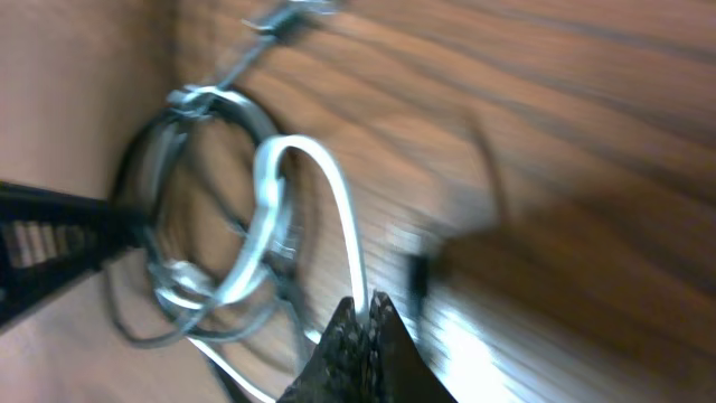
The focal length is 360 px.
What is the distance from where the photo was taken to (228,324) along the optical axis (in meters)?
0.160

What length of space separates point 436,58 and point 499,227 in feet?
0.178

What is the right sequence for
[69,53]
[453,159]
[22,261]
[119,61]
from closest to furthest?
[453,159]
[22,261]
[119,61]
[69,53]

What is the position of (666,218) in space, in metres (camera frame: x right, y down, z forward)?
(0.073, 0.004, 0.084)

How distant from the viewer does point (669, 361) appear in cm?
8.4

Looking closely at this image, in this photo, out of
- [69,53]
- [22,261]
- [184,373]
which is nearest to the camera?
[22,261]

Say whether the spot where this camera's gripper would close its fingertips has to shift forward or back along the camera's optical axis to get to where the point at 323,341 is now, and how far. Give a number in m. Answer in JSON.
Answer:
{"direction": "back", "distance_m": 0.025}

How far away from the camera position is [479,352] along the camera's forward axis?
10.6cm

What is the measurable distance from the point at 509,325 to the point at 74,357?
0.280 meters

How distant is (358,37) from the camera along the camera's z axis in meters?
0.126

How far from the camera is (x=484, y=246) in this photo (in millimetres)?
105

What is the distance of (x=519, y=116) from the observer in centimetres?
10.0

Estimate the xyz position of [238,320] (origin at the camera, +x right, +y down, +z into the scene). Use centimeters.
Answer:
(-5.0, 5.2, 15.6)

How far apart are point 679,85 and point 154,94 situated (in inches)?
8.25

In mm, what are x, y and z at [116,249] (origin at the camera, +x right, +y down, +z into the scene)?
(-123, 25, 187)

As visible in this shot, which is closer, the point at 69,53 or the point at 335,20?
the point at 335,20

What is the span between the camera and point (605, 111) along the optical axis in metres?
0.090

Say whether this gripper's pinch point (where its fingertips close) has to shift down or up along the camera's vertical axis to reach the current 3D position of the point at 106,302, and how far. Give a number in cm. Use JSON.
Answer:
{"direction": "down", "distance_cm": 2.7}

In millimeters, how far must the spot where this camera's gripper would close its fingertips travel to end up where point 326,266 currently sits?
39

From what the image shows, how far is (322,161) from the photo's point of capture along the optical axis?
13.2cm

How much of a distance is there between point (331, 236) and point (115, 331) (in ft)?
0.556

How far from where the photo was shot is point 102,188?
8.59 inches

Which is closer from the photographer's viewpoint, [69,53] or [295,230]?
[295,230]

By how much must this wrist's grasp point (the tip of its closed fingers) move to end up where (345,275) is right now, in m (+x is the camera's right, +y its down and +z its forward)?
(-0.003, -0.008, 0.033)

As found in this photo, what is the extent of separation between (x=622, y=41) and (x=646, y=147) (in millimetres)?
26

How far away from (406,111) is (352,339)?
0.238 ft

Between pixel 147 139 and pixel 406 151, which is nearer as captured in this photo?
pixel 406 151
